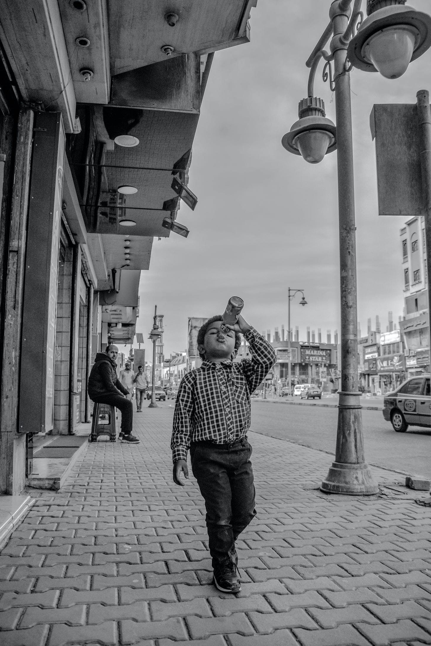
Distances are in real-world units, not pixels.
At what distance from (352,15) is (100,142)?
11.8 ft

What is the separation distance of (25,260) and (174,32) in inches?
104

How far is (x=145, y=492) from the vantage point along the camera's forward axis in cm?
573

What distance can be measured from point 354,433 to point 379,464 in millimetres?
3124

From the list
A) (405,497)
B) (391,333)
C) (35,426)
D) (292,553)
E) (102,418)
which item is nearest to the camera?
(292,553)

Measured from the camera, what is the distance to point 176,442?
3.17 meters

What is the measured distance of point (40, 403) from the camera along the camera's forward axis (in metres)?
4.70

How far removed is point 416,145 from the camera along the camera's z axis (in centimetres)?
506

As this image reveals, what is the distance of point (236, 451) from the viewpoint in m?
3.13

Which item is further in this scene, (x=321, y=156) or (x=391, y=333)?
(x=391, y=333)

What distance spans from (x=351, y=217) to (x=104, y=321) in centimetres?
2040

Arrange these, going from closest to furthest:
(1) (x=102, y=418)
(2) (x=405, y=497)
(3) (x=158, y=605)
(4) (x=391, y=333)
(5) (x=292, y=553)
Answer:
(3) (x=158, y=605) → (5) (x=292, y=553) → (2) (x=405, y=497) → (1) (x=102, y=418) → (4) (x=391, y=333)

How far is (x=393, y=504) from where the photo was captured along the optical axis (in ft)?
17.2

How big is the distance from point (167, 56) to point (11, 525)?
15.5 feet

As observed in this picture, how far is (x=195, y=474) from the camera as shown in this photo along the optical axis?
10.4 feet

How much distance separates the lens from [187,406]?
10.6 ft

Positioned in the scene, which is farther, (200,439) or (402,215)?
(402,215)

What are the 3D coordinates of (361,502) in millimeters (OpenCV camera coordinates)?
(1523, 1868, 5332)

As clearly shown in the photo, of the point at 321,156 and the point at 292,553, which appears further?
the point at 321,156

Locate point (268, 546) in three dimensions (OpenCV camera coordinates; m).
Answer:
(0.39, 1.66, 3.81)

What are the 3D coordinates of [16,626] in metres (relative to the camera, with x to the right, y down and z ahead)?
(-0.95, 1.45, 2.45)

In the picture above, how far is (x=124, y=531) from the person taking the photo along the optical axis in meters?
4.14

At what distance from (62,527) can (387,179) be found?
169 inches
